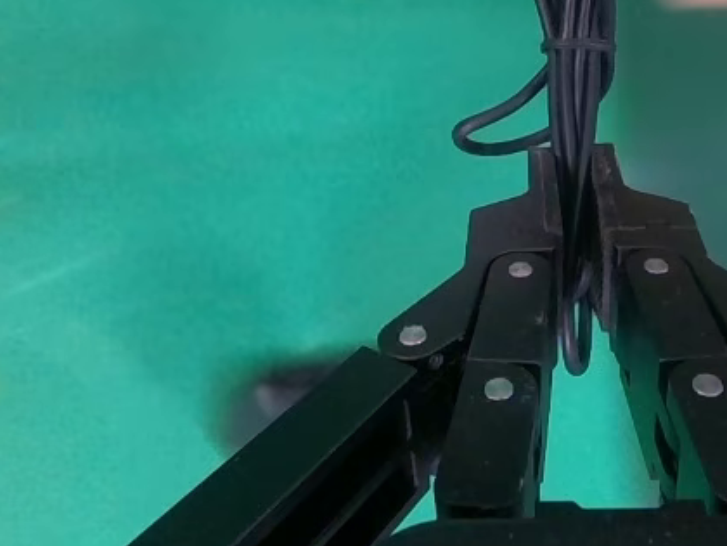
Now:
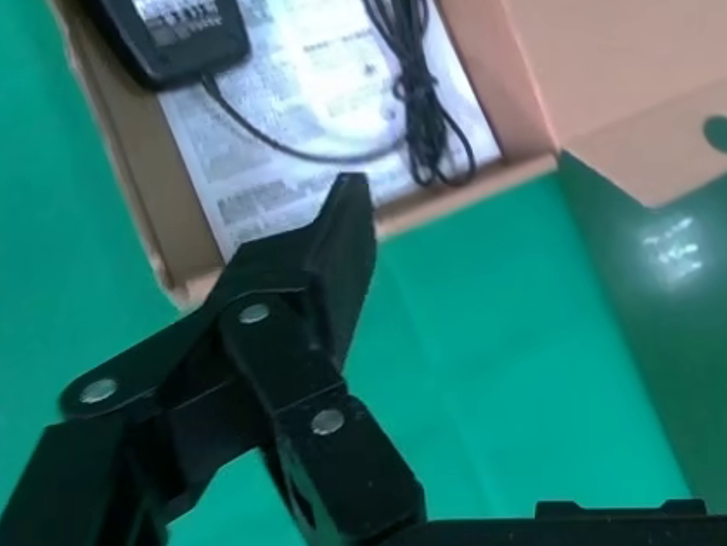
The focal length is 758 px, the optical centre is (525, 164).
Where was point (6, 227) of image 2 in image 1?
out of view
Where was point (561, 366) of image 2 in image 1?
hidden
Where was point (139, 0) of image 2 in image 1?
out of view
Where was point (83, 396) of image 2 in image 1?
on the gripper
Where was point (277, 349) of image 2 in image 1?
on the gripper
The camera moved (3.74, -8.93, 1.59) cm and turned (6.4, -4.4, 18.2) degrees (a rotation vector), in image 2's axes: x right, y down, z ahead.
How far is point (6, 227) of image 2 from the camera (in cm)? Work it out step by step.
Same point in image 1: out of view, so can't triangulate
Depth: about 30.9 cm
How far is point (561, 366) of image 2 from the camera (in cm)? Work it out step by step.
Same point in image 1: hidden, so can't triangulate
Depth: about 41.4 cm
